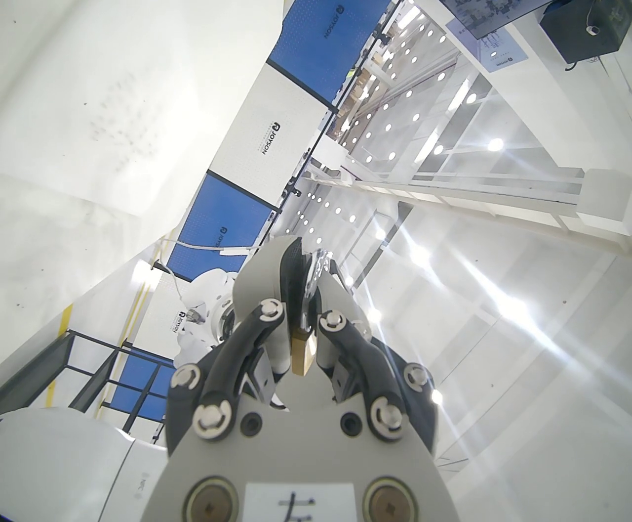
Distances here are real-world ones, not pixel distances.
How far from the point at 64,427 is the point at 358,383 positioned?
1.762ft

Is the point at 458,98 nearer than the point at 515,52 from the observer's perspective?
No

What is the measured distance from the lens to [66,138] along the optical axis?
0.538ft

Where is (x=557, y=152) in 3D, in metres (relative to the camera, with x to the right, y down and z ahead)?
(3.325, -1.443, 2.843)

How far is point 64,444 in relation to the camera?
12.60 inches

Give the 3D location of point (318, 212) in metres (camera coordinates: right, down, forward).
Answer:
(0.341, -1.503, 7.250)

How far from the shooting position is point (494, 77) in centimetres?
265.7

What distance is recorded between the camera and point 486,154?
12.720 feet

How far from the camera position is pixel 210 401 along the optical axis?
63 mm

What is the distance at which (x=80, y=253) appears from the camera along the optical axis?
27.3cm

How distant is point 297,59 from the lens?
2592 millimetres

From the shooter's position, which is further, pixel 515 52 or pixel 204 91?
pixel 515 52

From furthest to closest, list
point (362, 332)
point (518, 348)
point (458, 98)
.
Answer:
point (458, 98)
point (518, 348)
point (362, 332)

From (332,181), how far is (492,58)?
4.250 m

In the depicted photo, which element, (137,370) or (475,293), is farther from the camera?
(475,293)

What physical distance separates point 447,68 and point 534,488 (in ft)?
22.410

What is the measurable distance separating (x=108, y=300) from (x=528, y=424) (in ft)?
16.228

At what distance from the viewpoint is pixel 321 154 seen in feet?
17.888

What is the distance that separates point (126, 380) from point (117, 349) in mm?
1773

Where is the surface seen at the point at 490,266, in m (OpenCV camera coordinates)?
(2.908, 0.077, 3.648)

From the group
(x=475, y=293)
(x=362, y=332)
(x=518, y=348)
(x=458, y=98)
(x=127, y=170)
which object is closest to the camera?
(x=362, y=332)

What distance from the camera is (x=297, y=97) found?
2738 millimetres

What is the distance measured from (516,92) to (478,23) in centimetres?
124.2
